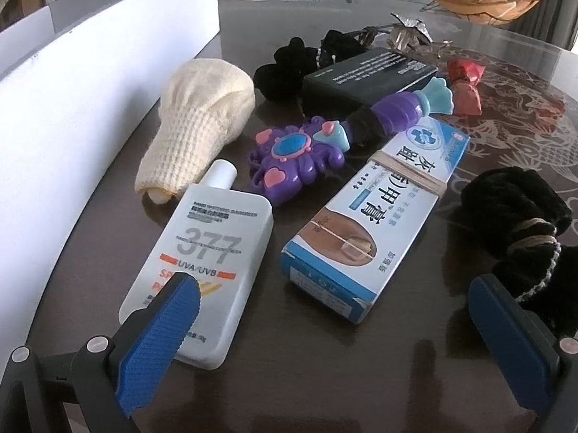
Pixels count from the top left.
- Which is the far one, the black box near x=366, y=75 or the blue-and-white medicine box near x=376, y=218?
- the black box
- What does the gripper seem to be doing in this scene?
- It seems to be reaching toward small items on a cluttered table, perhaps to pick one up.
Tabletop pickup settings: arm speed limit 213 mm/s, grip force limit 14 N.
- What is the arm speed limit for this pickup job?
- The arm speed limit is 213 mm/s.
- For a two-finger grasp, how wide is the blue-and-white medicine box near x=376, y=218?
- 4.5 cm
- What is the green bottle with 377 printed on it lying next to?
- The 377 bottle is white, not green.
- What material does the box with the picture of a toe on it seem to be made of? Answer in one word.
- Cardboard
